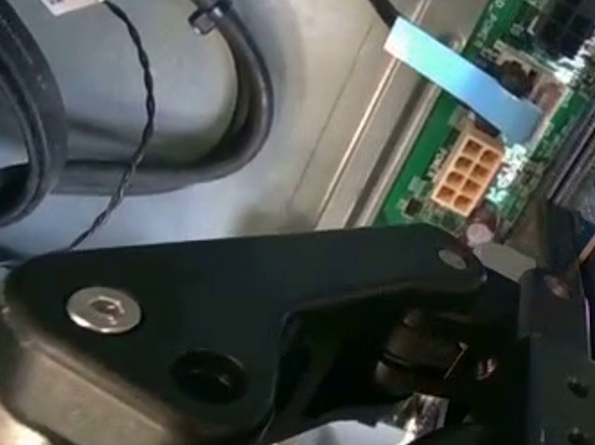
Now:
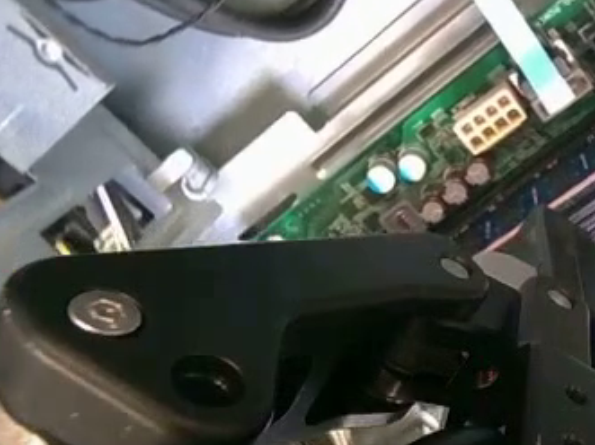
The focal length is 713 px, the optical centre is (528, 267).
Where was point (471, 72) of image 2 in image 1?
[431, 125]
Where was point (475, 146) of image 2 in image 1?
[463, 206]
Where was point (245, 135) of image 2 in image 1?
hidden
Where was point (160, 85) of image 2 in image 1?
hidden
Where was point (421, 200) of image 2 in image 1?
hidden
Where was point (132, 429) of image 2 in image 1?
on the gripper
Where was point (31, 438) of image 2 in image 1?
on the gripper
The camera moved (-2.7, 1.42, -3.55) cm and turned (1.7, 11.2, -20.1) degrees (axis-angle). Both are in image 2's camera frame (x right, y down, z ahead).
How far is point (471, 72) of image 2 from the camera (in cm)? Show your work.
Match in image 1: (431, 125)
Lens distortion: small
Corrected for the turn = (431, 125) rotated by (-1.7, -11.2, 20.1) degrees = (342, 91)
Shift in x = 342 − 471 = -129 px
Pixels from centre = 342 − 528 = -186 px
Depth = (focal length × move right − pixels from centre × move ahead) ÷ shift = (713 × (-2.7) − (-186) × (-3.55)) ÷ (-129) = (-1925.1 − 660.3) ÷ (-129) = -2585.4 ÷ (-129) = 20.0 cm
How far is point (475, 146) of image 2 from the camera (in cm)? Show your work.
Match in image 1: (463, 206)
Lens distortion: small
Corrected for the turn = (463, 206) rotated by (-1.7, -11.2, 20.1) degrees = (344, 181)
Shift in x = 344 − 475 = -131 px
Pixels from centre = 344 − 528 = -184 px
Depth = (focal length × move right − pixels from centre × move ahead) ÷ shift = (713 × (-2.7) − (-184) × (-3.55)) ÷ (-131) = (-1925.1 − 653.2) ÷ (-131) = -2578.3 ÷ (-131) = 19.7 cm
